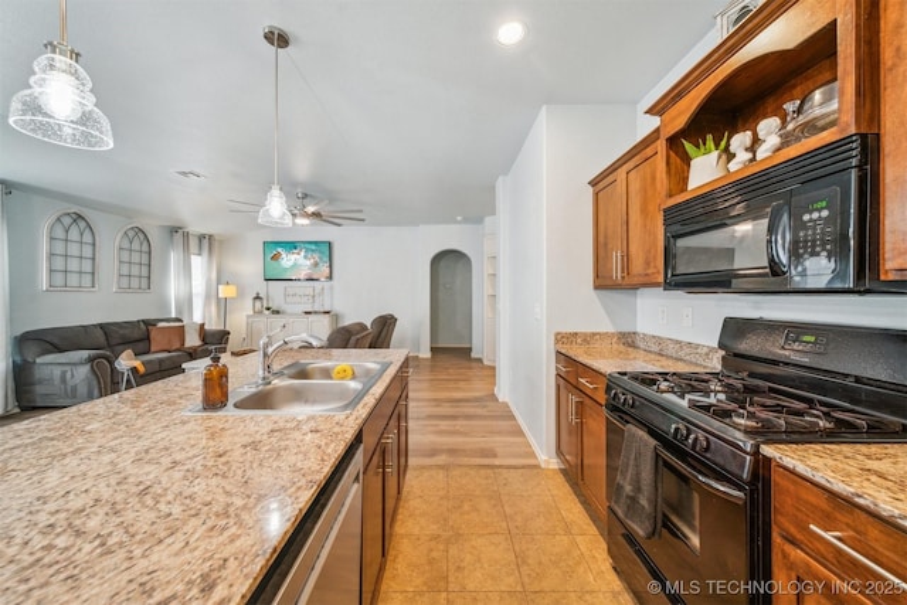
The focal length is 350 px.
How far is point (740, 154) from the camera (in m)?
1.39
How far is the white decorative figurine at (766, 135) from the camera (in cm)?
127.6
